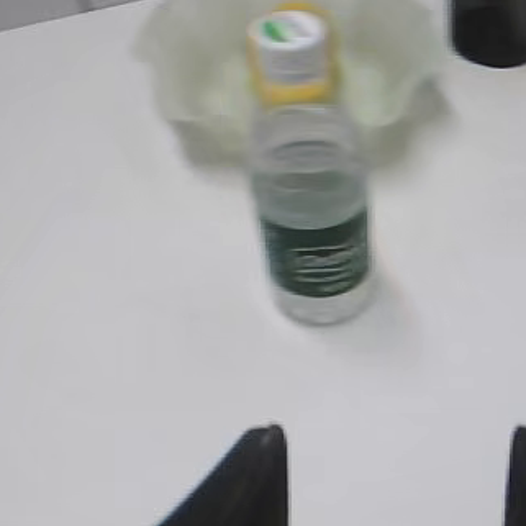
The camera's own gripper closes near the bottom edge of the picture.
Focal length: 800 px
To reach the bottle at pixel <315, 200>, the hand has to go left.
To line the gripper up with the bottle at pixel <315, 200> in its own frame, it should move 3 cm left and 3 cm down.
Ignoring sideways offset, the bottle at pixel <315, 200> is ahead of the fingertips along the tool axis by 27 cm.
